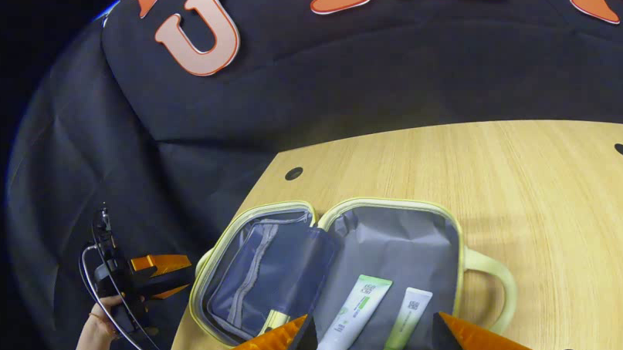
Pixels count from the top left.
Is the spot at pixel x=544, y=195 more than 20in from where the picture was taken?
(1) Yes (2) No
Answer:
2
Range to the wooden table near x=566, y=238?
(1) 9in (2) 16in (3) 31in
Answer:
1
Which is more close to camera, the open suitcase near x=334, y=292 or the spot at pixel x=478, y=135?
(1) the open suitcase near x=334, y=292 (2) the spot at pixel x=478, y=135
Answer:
1
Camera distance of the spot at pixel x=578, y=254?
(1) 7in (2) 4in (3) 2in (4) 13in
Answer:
1
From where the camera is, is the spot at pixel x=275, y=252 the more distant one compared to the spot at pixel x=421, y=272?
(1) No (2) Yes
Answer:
2
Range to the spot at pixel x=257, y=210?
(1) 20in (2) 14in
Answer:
1
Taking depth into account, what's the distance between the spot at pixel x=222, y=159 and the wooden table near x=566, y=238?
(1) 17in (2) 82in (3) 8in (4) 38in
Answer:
4
